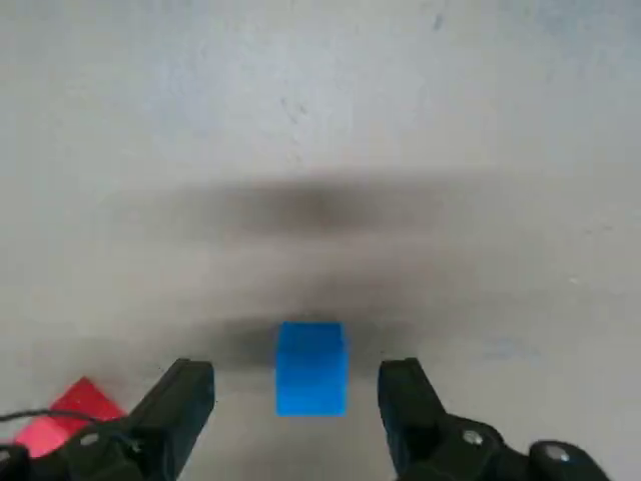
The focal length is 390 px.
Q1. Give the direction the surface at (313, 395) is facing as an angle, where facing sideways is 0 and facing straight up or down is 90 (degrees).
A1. 89°

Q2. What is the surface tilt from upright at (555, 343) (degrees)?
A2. 90°

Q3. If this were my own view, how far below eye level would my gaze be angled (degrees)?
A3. 76°

